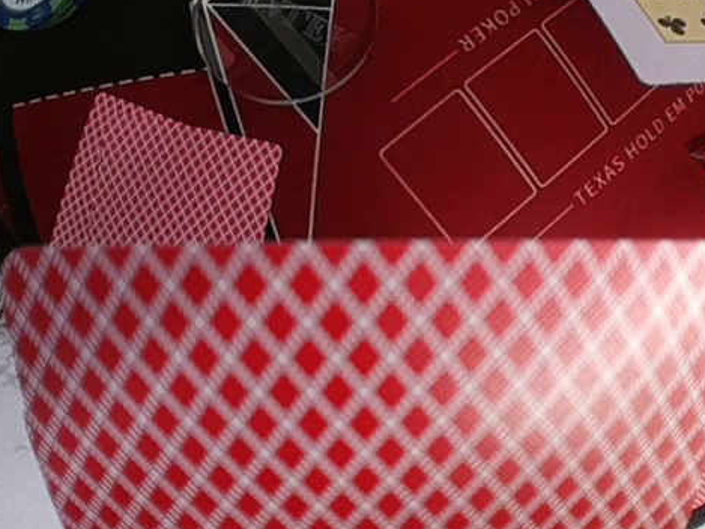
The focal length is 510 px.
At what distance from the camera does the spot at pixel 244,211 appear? approx. 16.5 centimeters
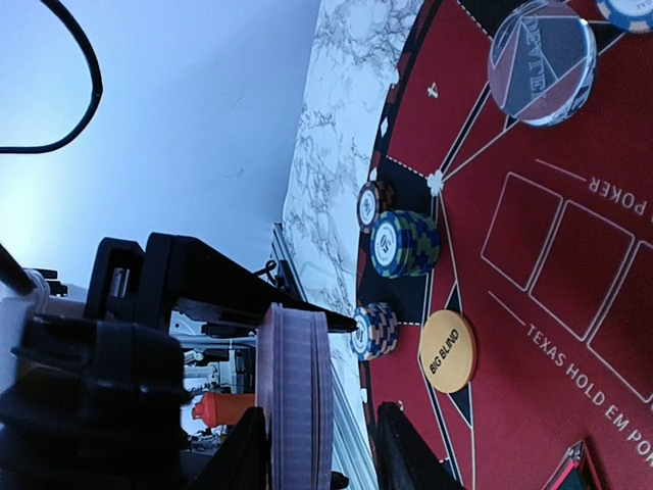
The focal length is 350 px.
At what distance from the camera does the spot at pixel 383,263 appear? approx. 21.5 centimeters
